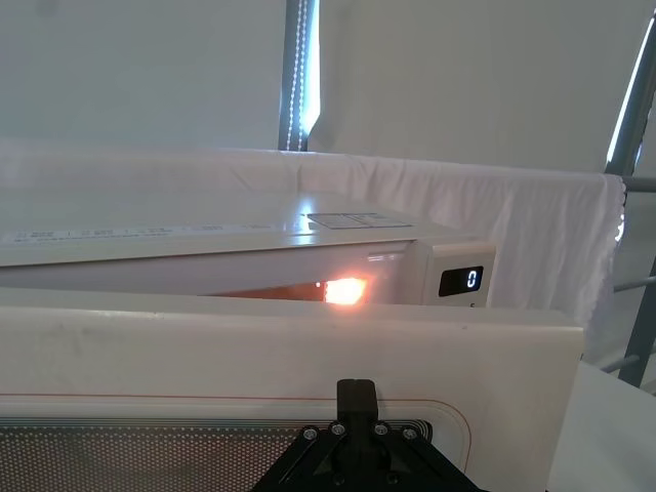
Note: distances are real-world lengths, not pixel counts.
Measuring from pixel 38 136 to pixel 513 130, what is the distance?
118.9cm

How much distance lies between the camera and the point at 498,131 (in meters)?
1.198

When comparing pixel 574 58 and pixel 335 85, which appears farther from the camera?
pixel 574 58

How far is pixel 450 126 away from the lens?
3.596ft

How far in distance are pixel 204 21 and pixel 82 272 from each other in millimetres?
671

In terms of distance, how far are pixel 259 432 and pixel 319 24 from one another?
83.2cm

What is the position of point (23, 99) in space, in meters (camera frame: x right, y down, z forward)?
(-0.479, -0.227, 0.625)

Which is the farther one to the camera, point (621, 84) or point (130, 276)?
point (621, 84)

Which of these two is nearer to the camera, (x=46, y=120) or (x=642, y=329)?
(x=46, y=120)

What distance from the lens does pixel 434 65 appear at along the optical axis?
1.013m

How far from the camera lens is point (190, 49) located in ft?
2.374

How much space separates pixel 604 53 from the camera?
135.4cm

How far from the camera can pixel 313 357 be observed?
0.172 m

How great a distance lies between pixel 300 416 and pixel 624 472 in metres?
0.472

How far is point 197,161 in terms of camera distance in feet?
1.767

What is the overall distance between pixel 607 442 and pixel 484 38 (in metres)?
0.980

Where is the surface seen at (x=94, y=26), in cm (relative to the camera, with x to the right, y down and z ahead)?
(-38.0, -35.3, 64.6)

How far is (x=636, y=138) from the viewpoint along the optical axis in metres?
1.560

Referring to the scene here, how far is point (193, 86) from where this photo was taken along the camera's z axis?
0.743 metres

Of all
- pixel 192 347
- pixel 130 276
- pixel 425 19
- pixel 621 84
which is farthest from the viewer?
pixel 621 84

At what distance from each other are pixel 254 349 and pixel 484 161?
1179mm

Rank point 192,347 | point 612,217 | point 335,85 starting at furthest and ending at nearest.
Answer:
point 612,217
point 335,85
point 192,347

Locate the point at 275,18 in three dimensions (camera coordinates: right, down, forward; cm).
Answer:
(-10.9, -43.9, 78.1)
